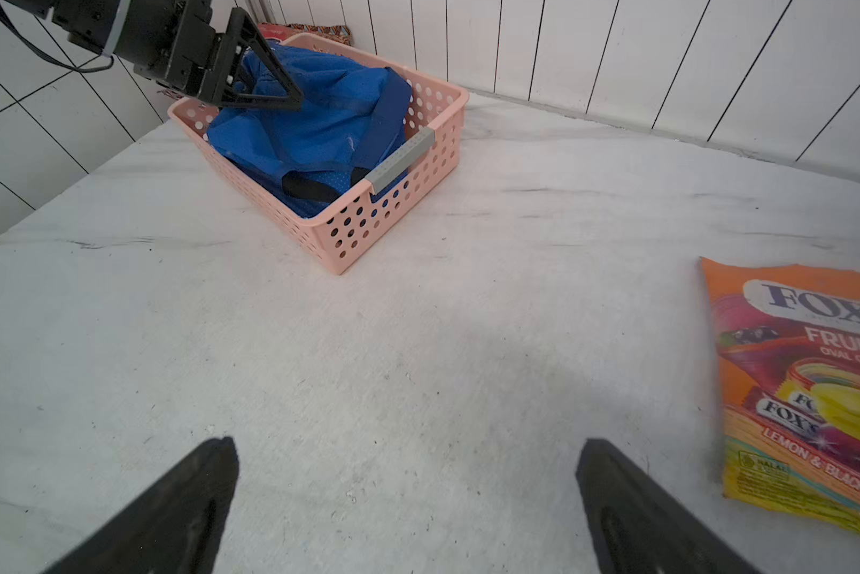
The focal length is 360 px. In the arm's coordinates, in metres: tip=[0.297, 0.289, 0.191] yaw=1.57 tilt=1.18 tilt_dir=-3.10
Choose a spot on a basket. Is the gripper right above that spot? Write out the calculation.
Basket: pixel (339, 239)
Where the gripper would land: (438, 532)
Error right in the picture ≈ -0.073 m
Error up in the picture ≈ 0.188 m
Picture right, in the arm's axes = (cos(yaw), sin(yaw)) = (cos(1.57), sin(1.57)) = (0.001, 1.000)
Picture up, in the arm's axes = (-sin(yaw), cos(yaw)) = (-1.000, 0.001)
Move = error right × picture right + error up × picture up = -0.073 × (0.001, 1.000) + 0.188 × (-1.000, 0.001) = (-0.188, -0.073) m
Goal = tip + move = (0.297, 0.289) + (-0.188, -0.073) = (0.109, 0.216) m
Distance to move = √((-0.188)² + (-0.073)²) = 0.202 m
Lined up (within 0.02 m)? 0.202 ≥ 0.02, so no
